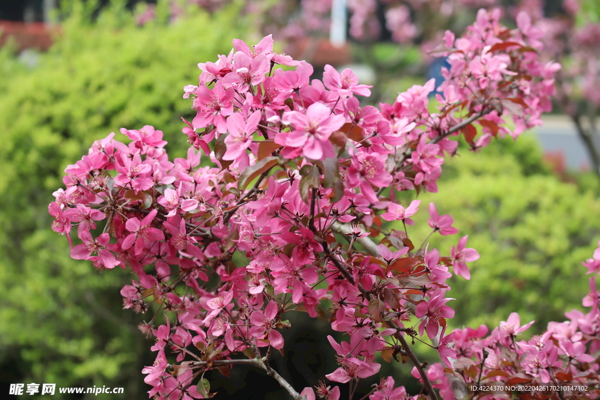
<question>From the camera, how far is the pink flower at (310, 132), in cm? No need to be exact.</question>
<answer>39</answer>
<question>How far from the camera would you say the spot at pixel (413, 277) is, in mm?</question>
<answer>447</answer>
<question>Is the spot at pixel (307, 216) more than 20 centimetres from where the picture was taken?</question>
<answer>Yes.</answer>
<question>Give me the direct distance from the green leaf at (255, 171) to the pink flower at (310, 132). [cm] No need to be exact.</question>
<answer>5</answer>
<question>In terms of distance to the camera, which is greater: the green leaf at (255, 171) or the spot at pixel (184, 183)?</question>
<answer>spot at pixel (184, 183)</answer>
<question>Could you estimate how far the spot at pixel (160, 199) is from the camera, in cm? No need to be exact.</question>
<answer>50</answer>
